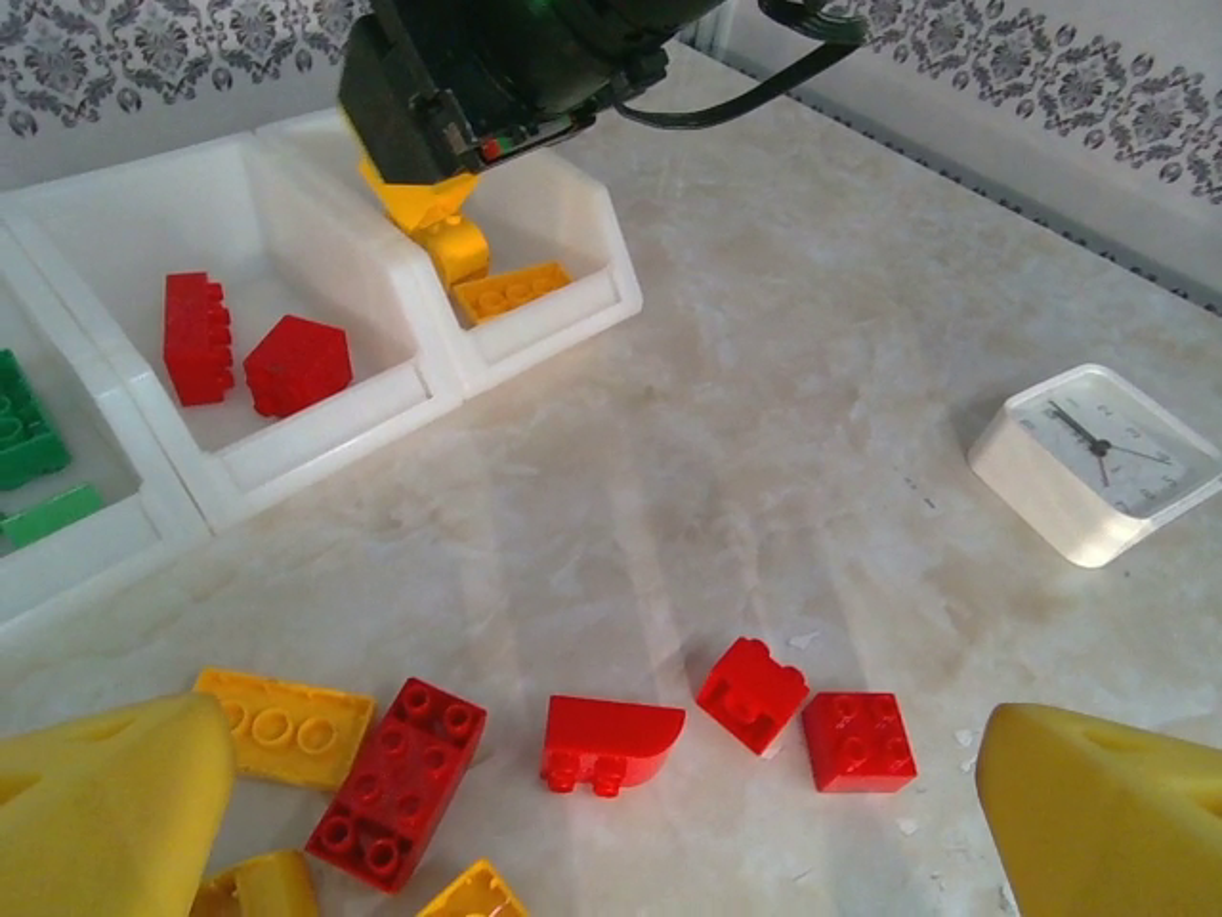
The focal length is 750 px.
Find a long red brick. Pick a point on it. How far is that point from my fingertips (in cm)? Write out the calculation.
Where the fingertips would meet: at (604, 739), depth ≈ 9.4 cm
Long red brick: at (398, 784), depth ≈ 24.5 cm
Ahead = object depth − fingertip depth = 24.5 − 9.4 = 15.1 cm
Right of the fingertips ≈ -6.7 cm
Down from the fingertips ≈ 7.1 cm
Distance = √(ahead² + right² + down²) = √(15.1² + (-6.7)² + 7.1²) = 18.0 cm
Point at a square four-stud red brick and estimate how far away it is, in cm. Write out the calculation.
Pixel: (856, 742)
Edge pixels: (806, 742), (909, 742)
Span in pixels = 909 − 806 = 103 px
Actual span ≈ 3.7 cm
Distance from the camera = focal length × actual span / span in pixels = 750 × 3.7 / 103 = 26.9 cm
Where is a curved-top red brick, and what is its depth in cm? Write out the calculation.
Pixel: (611, 742)
Edge pixels: (545, 741), (666, 755)
Span in pixels = √((666 − 545)² + (755 − 741)²) = 122 px
Actual span ≈ 4.1 cm
Distance from the camera = focal length × actual span / span in pixels = 750 × 4.1 / 122 = 25.2 cm
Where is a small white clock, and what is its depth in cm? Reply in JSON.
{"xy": [1098, 459], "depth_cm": 36.9}
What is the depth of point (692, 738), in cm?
28.7
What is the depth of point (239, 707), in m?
0.264
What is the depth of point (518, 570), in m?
0.326
